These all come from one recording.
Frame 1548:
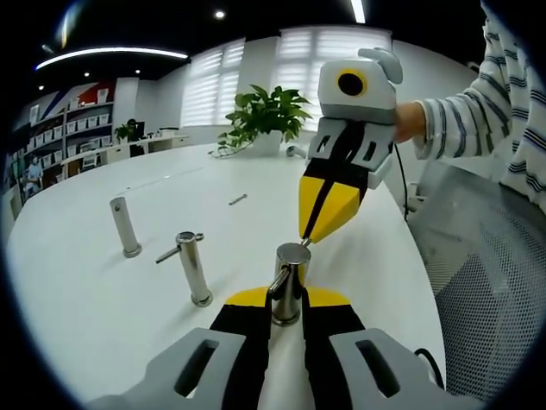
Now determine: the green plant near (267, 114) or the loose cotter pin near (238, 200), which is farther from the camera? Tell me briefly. I'd go with the green plant.
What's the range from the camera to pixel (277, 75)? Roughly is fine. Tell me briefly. It's roughly 230 centimeters from the lens.
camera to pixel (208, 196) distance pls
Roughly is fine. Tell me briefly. The depth is 33 centimeters.
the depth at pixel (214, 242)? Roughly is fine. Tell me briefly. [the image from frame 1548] I'd say 21 centimeters.
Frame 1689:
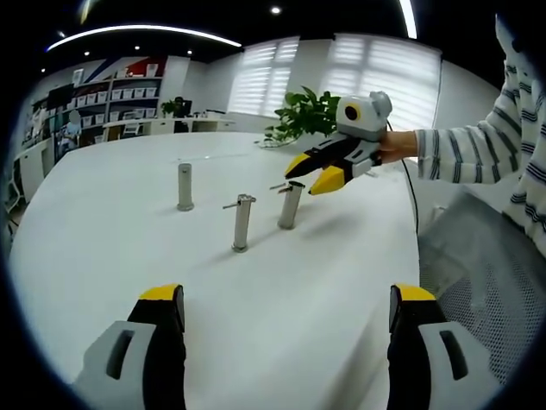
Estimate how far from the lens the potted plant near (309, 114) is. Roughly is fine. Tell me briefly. 80 centimeters from the camera.
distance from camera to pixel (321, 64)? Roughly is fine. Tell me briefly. That's 223 centimeters.
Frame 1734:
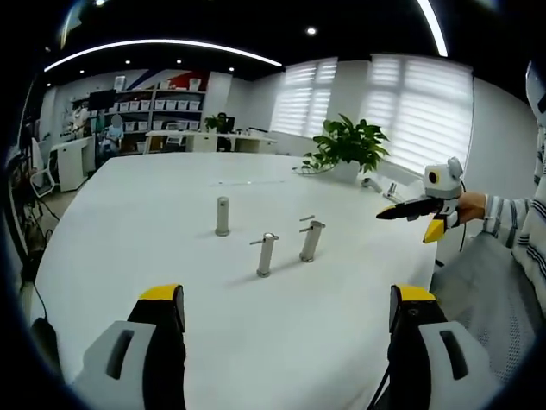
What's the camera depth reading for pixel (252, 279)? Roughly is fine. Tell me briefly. That's 23 centimeters.
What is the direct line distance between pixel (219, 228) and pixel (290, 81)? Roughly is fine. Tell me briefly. Approximately 447 centimeters.
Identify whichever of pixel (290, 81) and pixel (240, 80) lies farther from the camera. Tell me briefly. The more distant is pixel (240, 80).
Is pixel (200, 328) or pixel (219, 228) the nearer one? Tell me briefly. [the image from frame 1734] Pixel (200, 328) is nearer the lens.
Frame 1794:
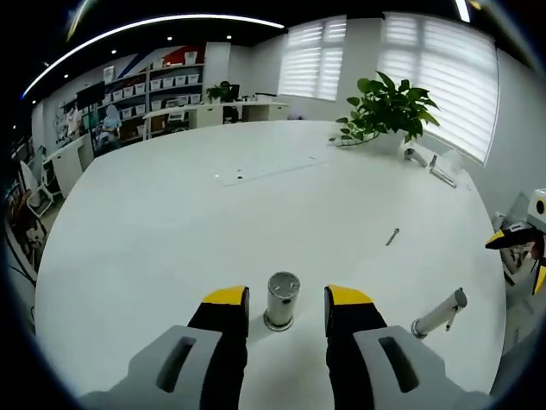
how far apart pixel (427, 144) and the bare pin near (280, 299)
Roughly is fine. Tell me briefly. Just about 248 centimeters.
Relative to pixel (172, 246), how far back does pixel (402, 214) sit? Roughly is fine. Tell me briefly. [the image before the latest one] Depth difference is 5 centimeters.
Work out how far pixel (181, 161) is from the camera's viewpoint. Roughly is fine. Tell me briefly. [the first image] Estimated at 63 centimeters.
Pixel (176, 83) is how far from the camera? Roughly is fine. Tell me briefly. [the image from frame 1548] Around 339 centimeters.
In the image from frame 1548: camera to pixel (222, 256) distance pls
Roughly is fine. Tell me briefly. Close to 18 centimeters.
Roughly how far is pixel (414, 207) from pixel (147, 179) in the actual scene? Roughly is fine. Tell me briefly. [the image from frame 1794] I'd say 58 centimeters.
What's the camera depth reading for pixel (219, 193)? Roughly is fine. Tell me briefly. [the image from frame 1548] 35 centimeters from the camera.
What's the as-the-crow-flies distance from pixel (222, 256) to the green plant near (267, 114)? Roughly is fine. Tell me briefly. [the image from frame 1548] Roughly 74 centimeters in a straight line.
